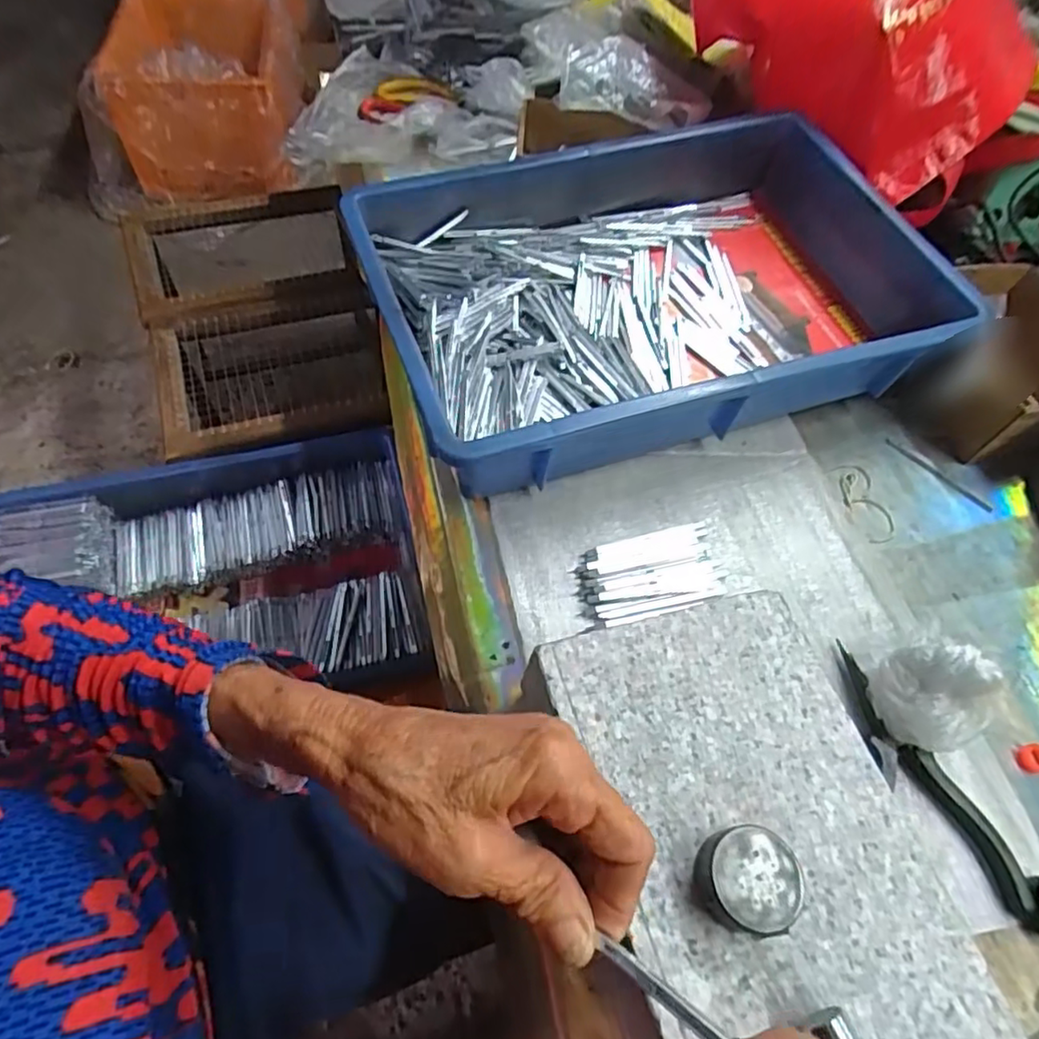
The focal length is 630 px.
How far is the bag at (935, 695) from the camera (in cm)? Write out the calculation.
Edges: (867, 688), (1003, 688)
Physical size ≈ 7.8 cm
Apparent size = 1003 − 867 = 136 px
Depth = focal length × physical size ÷ apparent size = 630 × 7.8 ÷ 136 = 36.1 cm
